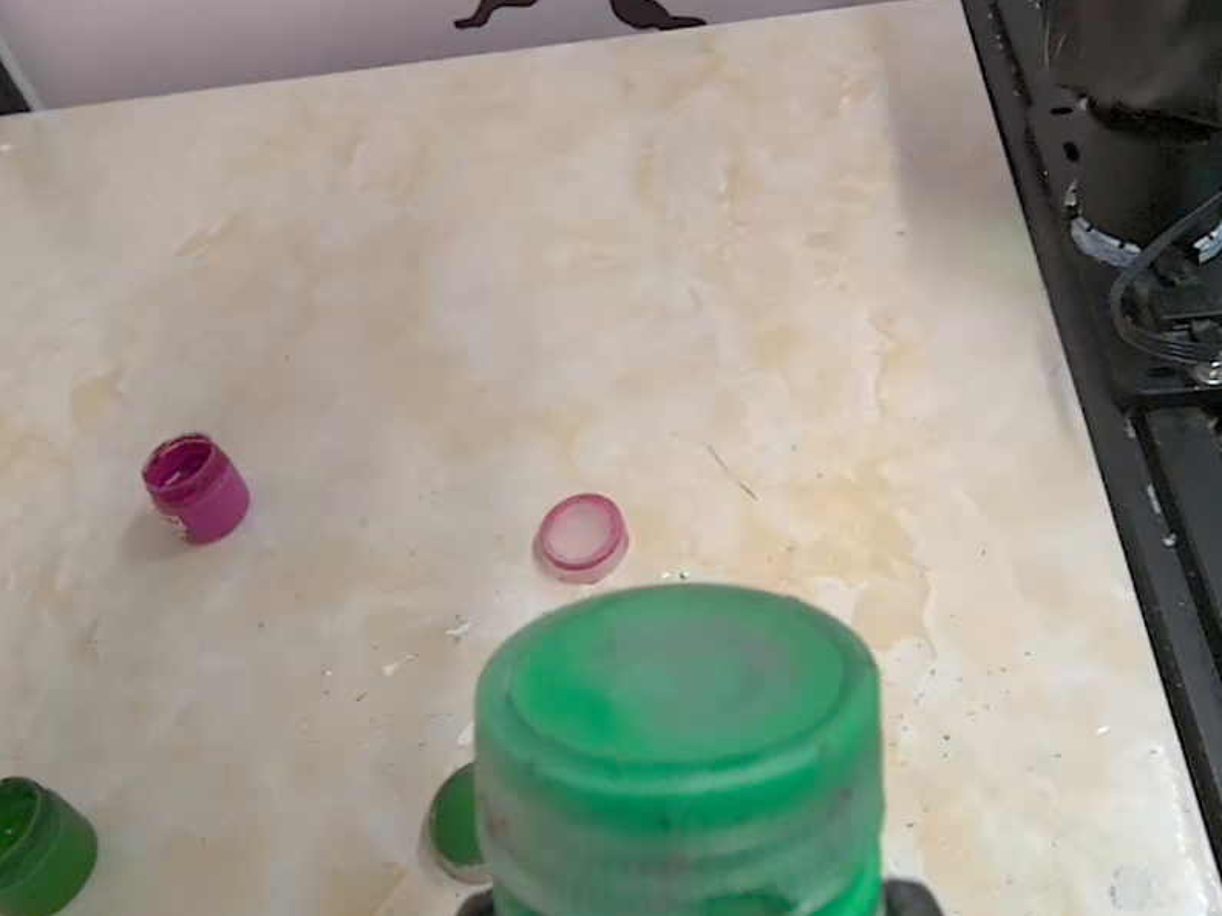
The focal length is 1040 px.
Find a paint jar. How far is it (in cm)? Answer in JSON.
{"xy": [682, 709], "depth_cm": 8.0}
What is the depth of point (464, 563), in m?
0.415
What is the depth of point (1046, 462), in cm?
40.4
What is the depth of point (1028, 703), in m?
0.338
